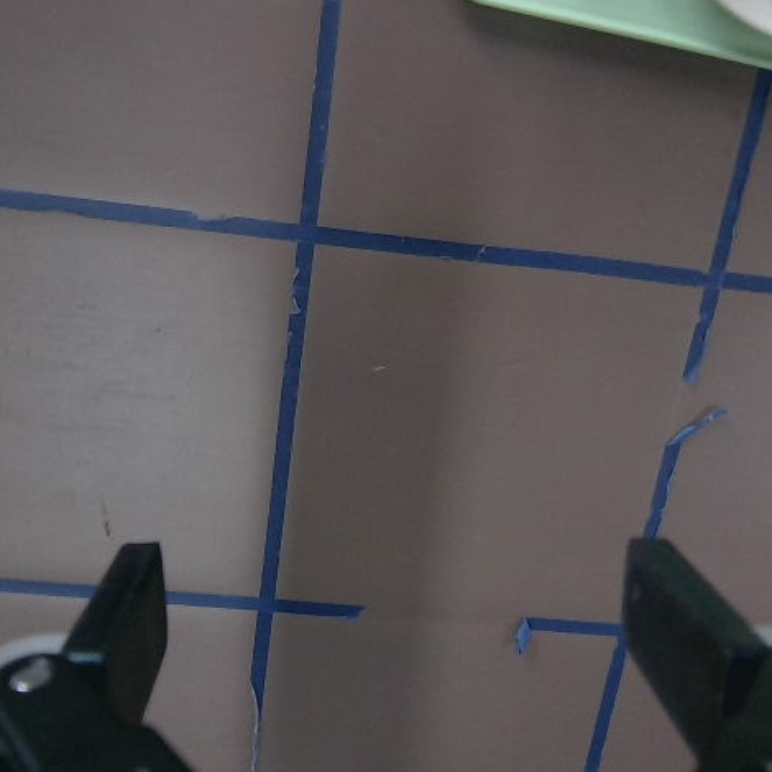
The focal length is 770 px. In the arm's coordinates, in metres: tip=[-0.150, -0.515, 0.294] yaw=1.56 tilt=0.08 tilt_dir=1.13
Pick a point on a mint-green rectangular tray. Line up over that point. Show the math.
Mint-green rectangular tray: at (675, 15)
Where the gripper would land: (331, 322)
Gap right in the image ≈ 0.186 m
Gap up in the image ≈ 0.161 m
Image right, in the arm's axes = (cos(yaw), sin(yaw)) = (cos(1.56), sin(1.56)) = (0.011, 1.000)
Image up, in the arm's axes = (-sin(yaw), cos(yaw)) = (-1.000, 0.011)
Move = gap right × image right + gap up × image up = 0.186 × (0.011, 1.000) + 0.161 × (-1.000, 0.011) = (-0.159, 0.188) m
Goal = tip + move = (-0.150, -0.515) + (-0.159, 0.188) = (-0.309, -0.327) m
Length of the move = √((-0.159)² + 0.188²) = 0.246 m
Lined up before the move (within 0.02 m)? 0.246 ≥ 0.02, so no
